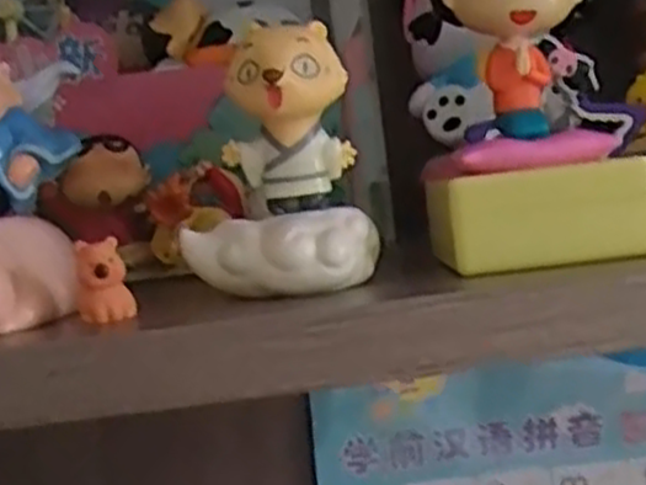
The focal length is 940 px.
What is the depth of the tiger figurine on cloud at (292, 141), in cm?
24.4
